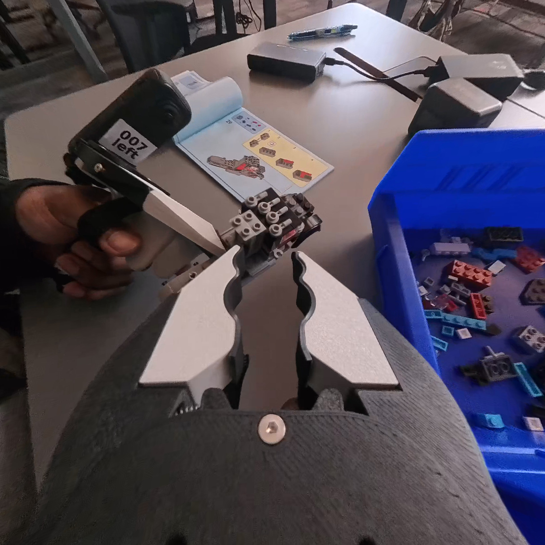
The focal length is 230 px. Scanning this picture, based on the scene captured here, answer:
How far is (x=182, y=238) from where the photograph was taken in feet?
0.650

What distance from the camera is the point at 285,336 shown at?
0.211 m

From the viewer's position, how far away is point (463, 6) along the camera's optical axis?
2.403 m

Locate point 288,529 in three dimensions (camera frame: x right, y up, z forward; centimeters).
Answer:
(0.3, -4.3, 3.8)

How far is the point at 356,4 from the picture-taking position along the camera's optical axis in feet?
1.718

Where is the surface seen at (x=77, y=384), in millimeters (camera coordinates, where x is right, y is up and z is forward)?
(-172, -99, 202)

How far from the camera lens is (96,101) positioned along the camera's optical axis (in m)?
0.399

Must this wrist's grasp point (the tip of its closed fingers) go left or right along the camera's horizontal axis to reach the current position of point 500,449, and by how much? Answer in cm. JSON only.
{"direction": "right", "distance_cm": 12.8}

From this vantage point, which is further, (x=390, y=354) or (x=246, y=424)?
(x=390, y=354)

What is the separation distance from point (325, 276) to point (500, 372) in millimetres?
189

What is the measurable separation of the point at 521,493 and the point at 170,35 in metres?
1.521

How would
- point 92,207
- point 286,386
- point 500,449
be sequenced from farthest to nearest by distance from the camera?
point 286,386
point 92,207
point 500,449

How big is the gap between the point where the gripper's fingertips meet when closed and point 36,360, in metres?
0.245

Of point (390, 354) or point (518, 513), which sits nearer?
point (390, 354)

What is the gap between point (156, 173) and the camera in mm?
313

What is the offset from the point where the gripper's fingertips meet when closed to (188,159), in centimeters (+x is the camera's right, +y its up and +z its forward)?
(-11.7, 14.5, 17.1)

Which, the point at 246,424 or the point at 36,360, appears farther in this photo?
the point at 36,360

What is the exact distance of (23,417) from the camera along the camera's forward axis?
20.3 cm

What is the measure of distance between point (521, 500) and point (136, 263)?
23.6 centimetres

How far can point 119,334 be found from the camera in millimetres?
219

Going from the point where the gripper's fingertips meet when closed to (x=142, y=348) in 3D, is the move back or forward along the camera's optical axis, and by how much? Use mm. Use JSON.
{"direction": "back", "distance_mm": 81}

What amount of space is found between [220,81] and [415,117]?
0.917ft

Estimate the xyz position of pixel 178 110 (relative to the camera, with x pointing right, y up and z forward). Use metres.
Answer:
(-0.085, 0.147, 0.208)

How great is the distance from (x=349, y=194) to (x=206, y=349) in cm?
26.8

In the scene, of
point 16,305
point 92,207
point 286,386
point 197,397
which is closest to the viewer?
point 197,397

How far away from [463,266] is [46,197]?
35.3cm

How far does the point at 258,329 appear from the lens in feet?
0.706
